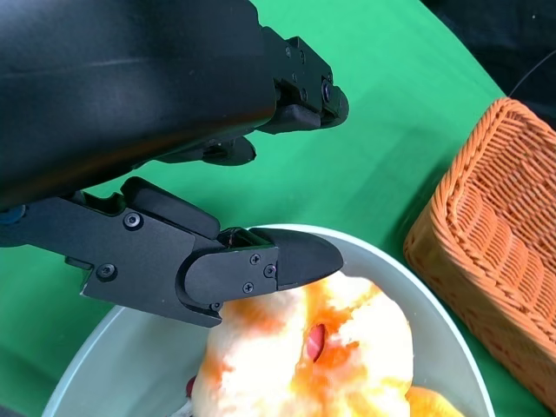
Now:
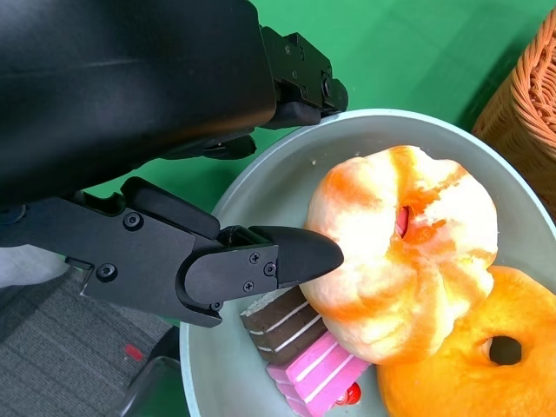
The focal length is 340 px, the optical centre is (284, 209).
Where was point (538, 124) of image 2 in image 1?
[455, 250]
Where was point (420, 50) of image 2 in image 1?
[356, 163]
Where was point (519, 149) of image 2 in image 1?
[444, 267]
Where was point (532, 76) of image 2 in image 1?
[448, 204]
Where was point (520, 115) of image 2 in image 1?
[438, 239]
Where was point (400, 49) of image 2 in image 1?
[337, 160]
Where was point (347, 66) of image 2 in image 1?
[286, 173]
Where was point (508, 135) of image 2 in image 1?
[434, 253]
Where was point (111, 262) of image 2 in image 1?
on the gripper
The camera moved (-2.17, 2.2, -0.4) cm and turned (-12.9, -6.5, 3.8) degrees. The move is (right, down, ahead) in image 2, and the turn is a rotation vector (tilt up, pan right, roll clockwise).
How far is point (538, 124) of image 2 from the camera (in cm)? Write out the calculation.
Match in image 1: (455, 250)
Lens distortion: small
Corrected for the turn = (455, 250) rotated by (12.9, 6.5, -3.8) degrees = (507, 160)
Shift in y = 160 − 124 = 36 px
Pixels from centre = 160 − 209 = -49 px
Depth = (focal length × move down − pixels from centre × move ahead) ÷ shift = (340 × 2.2 − (-49) × (-0.4)) ÷ 36 = (748 − 19.6) ÷ 36 = 728.4 ÷ 36 = 20.2 cm
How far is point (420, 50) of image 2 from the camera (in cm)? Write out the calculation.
Match in image 1: (356, 163)
Lens distortion: small
Corrected for the turn = (356, 163) rotated by (12.9, 6.5, -3.8) degrees = (397, 72)
Shift in x = 397 − 420 = -23 px
Pixels from centre = 397 − 284 = 113 px
Depth = (focal length × move right − pixels from centre × move ahead) ÷ shift = (340 × (-2.17) − 113 × (-0.4)) ÷ (-23) = (-737.8 − (-45.2)) ÷ (-23) = -692.6 ÷ (-23) = 30.1 cm
